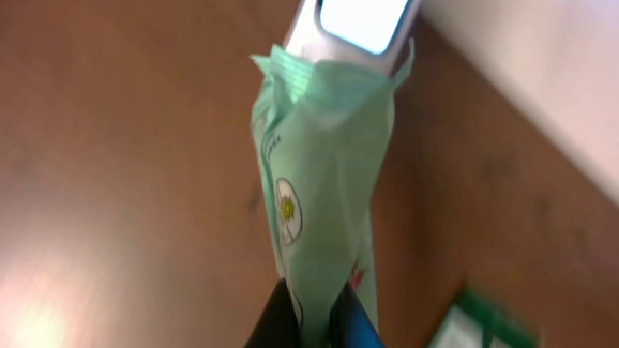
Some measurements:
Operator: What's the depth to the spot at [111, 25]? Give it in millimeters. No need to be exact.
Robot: 289 millimeters
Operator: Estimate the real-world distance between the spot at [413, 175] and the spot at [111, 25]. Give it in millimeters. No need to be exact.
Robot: 316 millimeters
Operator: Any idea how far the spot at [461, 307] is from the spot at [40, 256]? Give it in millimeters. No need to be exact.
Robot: 408 millimeters
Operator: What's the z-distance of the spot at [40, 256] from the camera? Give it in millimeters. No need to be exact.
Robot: 274 millimeters
